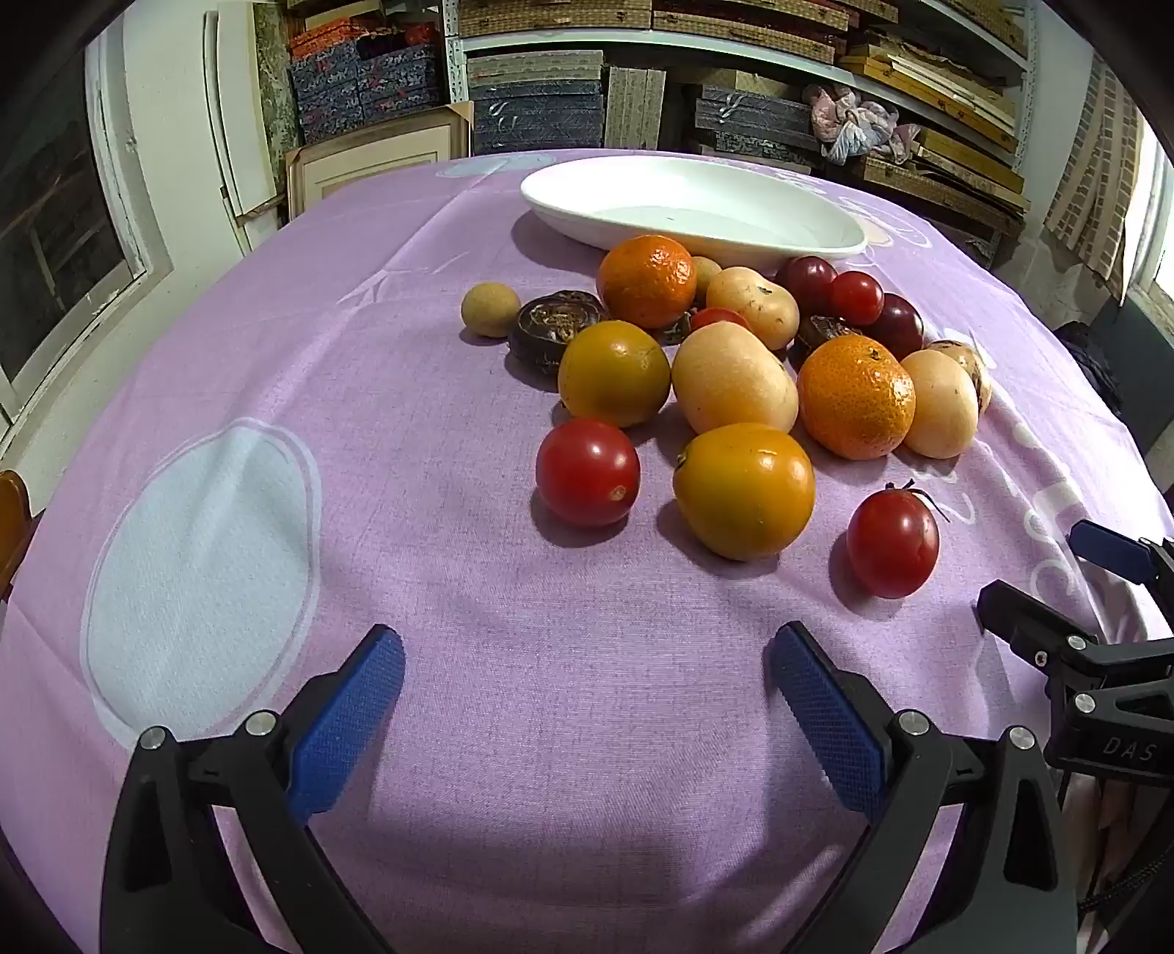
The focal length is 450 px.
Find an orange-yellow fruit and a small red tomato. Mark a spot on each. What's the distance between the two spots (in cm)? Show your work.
Orange-yellow fruit: at (858, 402), depth ≈ 12.8 cm
Small red tomato: at (588, 465), depth ≈ 11.6 cm
Gap in the image plane ≈ 9.2 cm
Depth gap = 12.8 - 11.6 = 1.2 cm
Straight-line distance = sqrt(gap in the image plane^2 + depth gap^2) = sqrt(9.2^2 + 1.2^2) = 9.3 cm
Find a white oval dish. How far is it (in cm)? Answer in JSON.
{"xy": [727, 213], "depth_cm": 31.3}
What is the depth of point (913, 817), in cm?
4.0
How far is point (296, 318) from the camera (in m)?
0.23
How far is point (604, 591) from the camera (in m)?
0.12
